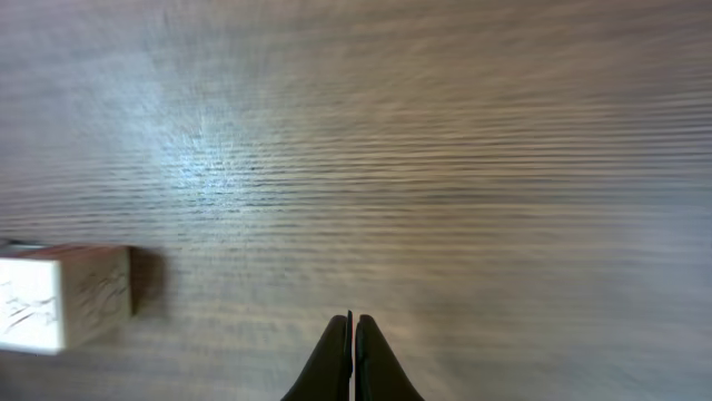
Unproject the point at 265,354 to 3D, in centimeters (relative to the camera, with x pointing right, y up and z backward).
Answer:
(-3.3, -5.9, -13.6)

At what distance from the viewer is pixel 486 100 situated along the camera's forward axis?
0.12 metres

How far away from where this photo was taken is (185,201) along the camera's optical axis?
0.14m

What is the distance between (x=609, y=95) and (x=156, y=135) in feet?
0.51

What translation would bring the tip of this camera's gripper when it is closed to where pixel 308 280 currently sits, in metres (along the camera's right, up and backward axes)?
(-0.016, 0.006, -0.036)

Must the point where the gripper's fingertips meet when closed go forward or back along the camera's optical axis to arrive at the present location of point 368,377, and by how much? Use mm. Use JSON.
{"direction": "back", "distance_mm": 33}

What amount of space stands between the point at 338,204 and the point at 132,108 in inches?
3.53

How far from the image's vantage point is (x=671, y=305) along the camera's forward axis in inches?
4.29

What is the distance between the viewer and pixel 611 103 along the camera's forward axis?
4.28 inches

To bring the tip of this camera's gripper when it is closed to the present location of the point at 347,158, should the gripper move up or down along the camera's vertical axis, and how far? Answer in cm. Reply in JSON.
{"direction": "up", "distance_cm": 4.9}

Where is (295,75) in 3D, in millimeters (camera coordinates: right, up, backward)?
(-20, 44, -126)

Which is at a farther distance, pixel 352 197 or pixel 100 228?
pixel 100 228

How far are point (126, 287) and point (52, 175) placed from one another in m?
0.06

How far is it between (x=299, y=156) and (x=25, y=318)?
10.4cm

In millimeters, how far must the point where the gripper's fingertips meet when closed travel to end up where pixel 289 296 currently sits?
44

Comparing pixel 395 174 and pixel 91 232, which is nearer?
pixel 395 174

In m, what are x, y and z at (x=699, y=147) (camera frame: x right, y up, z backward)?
(0.102, 0.015, -0.105)

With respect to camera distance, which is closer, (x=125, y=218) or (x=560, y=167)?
(x=560, y=167)

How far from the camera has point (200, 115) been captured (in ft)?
0.44

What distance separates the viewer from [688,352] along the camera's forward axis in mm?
109

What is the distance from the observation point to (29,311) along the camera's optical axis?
0.12 m

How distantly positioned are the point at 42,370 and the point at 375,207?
0.538 ft

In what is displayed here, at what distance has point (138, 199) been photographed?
0.14 metres

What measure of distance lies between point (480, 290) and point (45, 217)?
17.7 cm

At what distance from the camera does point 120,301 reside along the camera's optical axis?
0.457 feet
